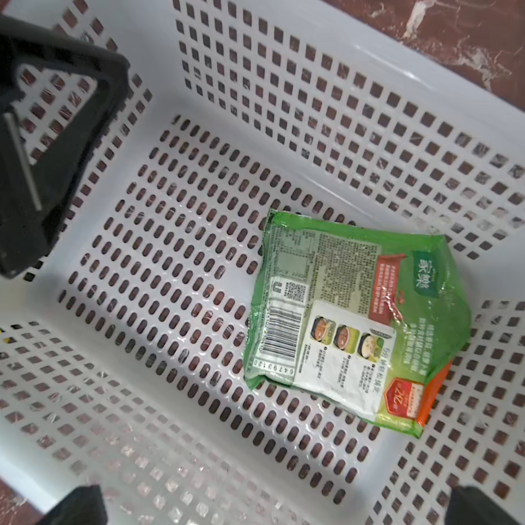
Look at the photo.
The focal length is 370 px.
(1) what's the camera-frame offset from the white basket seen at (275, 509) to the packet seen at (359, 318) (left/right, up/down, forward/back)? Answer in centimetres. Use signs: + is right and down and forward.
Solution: [6.0, -11.2, 2.8]
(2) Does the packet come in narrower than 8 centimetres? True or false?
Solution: false
